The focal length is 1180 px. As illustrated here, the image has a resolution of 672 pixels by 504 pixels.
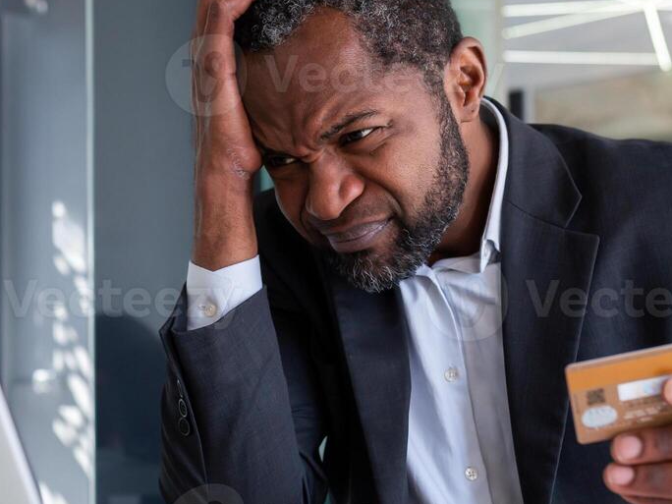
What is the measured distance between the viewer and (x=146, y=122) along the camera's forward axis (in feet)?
9.73

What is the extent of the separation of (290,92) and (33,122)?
1.46m

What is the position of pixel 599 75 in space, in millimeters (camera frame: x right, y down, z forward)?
(1827, -1221, 8412)

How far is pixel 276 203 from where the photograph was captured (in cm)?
172

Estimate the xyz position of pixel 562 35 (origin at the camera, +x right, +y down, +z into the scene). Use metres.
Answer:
(1.39, -1.33, 7.49)

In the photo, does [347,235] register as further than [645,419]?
Yes

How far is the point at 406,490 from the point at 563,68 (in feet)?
23.7

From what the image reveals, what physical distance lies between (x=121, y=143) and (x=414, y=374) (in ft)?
5.27

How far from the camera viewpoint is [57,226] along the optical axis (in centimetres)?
275

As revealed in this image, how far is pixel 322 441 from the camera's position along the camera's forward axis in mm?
1638

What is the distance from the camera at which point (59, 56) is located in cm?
279

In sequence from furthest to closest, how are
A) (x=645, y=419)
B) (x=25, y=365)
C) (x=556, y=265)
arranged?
(x=25, y=365)
(x=556, y=265)
(x=645, y=419)

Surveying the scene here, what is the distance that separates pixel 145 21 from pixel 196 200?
1.61 m

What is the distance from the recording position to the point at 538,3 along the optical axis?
6742 millimetres

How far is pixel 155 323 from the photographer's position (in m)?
2.93

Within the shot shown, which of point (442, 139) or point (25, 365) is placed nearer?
point (442, 139)

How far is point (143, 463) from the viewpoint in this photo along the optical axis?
9.37 feet

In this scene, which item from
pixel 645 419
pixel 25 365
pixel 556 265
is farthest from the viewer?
pixel 25 365

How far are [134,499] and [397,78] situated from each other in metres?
1.67

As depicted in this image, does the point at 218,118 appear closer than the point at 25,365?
Yes

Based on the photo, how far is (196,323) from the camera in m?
1.38

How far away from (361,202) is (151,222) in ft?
5.24

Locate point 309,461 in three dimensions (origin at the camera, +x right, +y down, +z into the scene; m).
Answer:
(-0.03, 0.27, 1.51)
